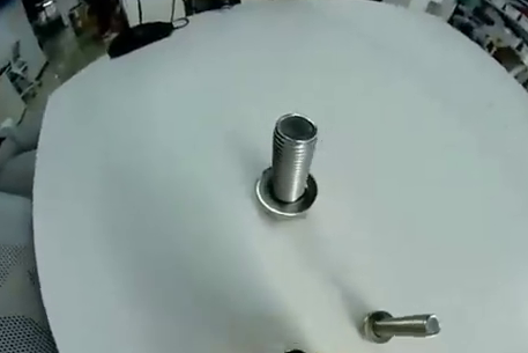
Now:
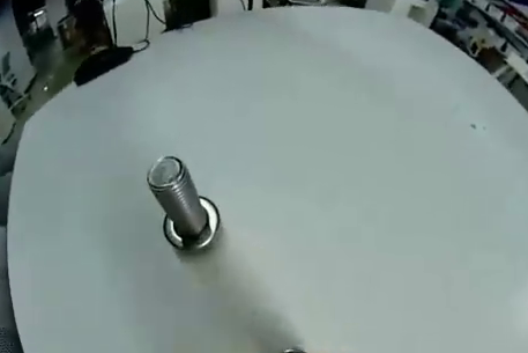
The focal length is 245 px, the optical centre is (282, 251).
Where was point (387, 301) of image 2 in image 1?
[450, 274]
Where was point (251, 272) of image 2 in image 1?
[340, 241]
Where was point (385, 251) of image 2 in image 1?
[446, 230]
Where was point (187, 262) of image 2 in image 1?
[275, 229]
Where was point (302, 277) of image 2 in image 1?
[384, 248]
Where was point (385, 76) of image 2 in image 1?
[425, 74]
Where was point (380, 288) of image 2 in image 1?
[444, 262]
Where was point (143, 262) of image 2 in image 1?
[223, 229]
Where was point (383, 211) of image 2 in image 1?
[441, 195]
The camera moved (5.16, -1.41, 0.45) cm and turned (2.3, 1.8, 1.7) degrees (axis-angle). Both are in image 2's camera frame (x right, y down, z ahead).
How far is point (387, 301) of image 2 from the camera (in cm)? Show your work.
Match in image 1: (450, 274)
Lens distortion: too large to triangulate
Depth by eye ≈ 15.2 cm
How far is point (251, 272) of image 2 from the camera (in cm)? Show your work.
Match in image 1: (340, 241)
Lens distortion: small
Corrected for the turn = (340, 241) rotated by (-2.3, -1.8, -1.7) degrees = (332, 249)
Disparity in x = 332 - 251 = 81 px
Pixels from centre = 332 - 282 = 50 px
Depth = (focal length · move right - pixels from centre · move ahead) / disparity = (245 · 5.16 - 50 · 0.45) / 81 = (1264.2 - 22.5) / 81 = 1241.7 / 81 = 15.3 cm
